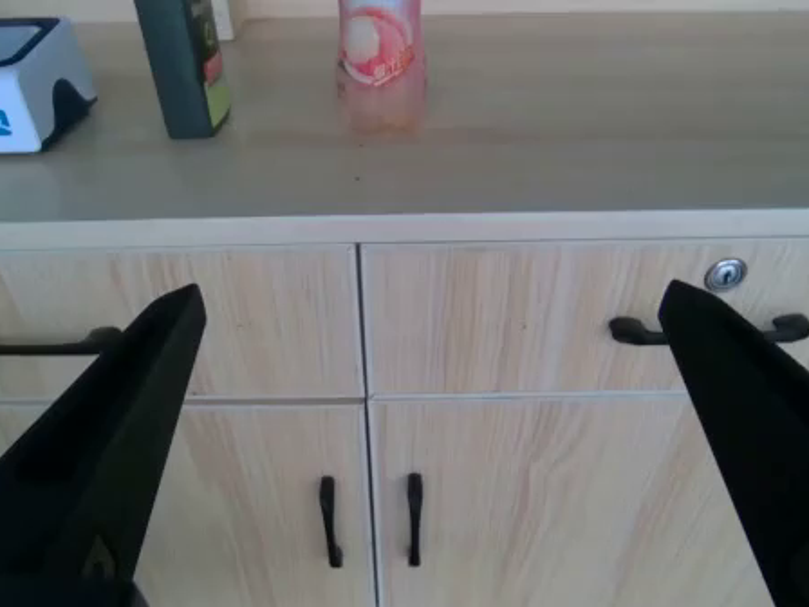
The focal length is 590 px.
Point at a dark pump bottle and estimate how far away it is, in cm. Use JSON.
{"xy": [192, 35], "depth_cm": 38.6}
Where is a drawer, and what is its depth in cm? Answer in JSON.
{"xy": [490, 315], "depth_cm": 38.0}
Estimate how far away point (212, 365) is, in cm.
41.0
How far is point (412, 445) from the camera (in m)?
0.47
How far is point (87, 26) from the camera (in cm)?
63.6
